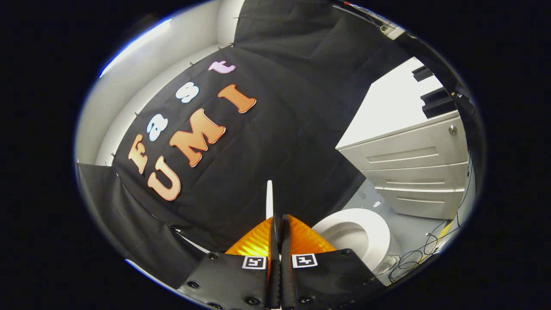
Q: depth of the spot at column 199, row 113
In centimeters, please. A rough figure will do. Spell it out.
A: eighty-nine centimetres
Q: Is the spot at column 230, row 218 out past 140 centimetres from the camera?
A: no
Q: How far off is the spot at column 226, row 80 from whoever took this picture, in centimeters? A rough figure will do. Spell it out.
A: ninety-six centimetres
